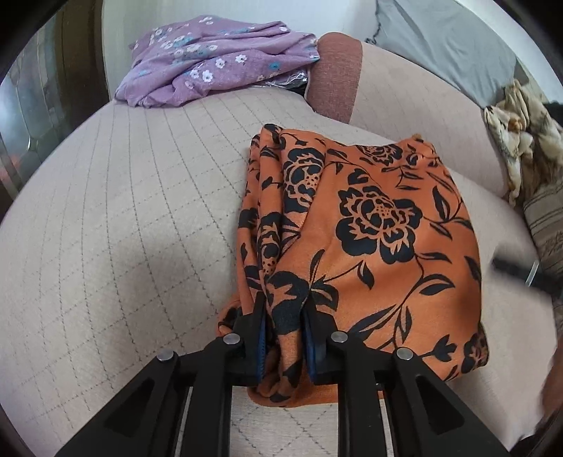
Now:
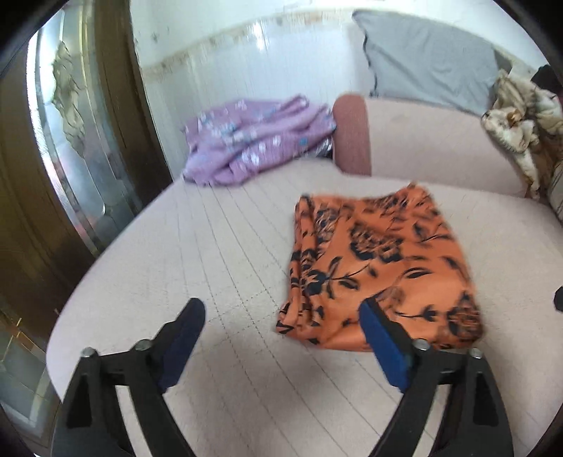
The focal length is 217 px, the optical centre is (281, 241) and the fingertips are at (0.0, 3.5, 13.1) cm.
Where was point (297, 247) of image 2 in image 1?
[251, 202]
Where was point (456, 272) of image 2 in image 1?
[477, 286]
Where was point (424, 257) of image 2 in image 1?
[445, 255]
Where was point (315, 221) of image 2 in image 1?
[285, 167]
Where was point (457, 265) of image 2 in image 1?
[478, 275]
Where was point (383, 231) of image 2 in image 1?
[393, 193]
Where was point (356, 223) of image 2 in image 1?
[352, 179]
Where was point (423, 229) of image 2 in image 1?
[443, 200]
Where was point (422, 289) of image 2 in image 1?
[439, 314]
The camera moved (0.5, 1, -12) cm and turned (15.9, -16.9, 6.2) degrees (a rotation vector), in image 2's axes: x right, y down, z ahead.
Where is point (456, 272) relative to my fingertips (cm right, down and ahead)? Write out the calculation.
In image 1: (477, 286)
Lens distortion: too large to triangulate
Depth by eye ≈ 18.5 cm
Right of the camera ≈ 20.0 cm
Down from the camera ≈ 3.5 cm
From the fingertips = (right, down, depth) - fingertips = (20.0, 3.5, 18.5) - (0.0, 3.5, 13.1) = (20.0, 0.0, 5.4) cm
Between the fingers? no
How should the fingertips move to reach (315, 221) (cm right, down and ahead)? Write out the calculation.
In image 1: (285, 167)
Lens distortion: small
Without the rotation = (285, 167) rotated by (-15.9, 16.9, -6.2) degrees = (345, 225)
Parallax in x = 345 - 315 = 30 px
Pixels from centre = 345 - 281 = 64 px
Depth = (focal length × move right - pixels from centre × move ahead) / parallax = (217 × 0.5 - 64 × (-12)) / 30 = (108.5 - (-768)) / 30 = 876.5 / 30 = 29.2 cm
Right of the camera = (x - centre x) × depth / focal length = (315 - 281) × 29.2 / 217 = 4.6 cm
Down from the camera = (y - centre y) × depth / focal length = (221 - 241) × 29.2 / 217 = -2.7 cm
From the fingertips = (right, down, depth) - fingertips = (4.6, -2.7, 29.2) - (0.0, 3.5, 13.1) = (4.6, -6.2, 16.1) cm
Between the fingers? no
